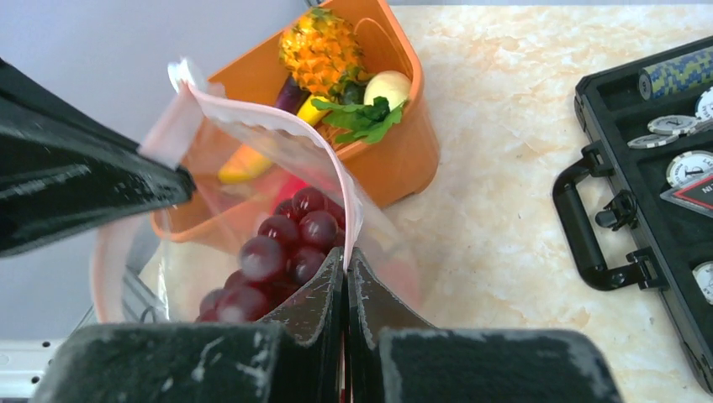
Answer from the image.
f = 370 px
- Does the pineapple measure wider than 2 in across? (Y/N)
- Y
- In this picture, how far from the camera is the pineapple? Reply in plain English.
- The z-distance from the camera to the pineapple is 17.2 in.
